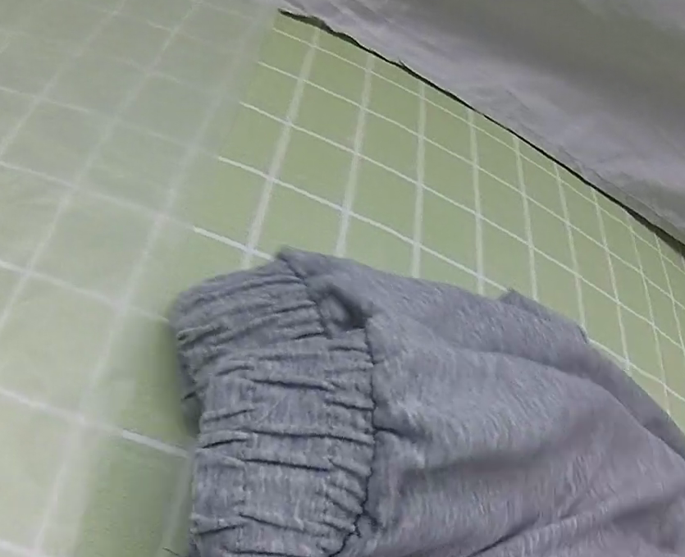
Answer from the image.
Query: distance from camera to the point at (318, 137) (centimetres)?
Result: 32 cm.
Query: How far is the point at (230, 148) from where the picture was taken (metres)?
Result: 0.28 m.
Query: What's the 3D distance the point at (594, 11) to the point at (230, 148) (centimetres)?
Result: 27 cm.
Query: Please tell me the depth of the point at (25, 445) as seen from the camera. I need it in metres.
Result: 0.16 m.
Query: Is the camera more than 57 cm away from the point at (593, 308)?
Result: No.
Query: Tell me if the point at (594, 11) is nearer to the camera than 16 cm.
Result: No.
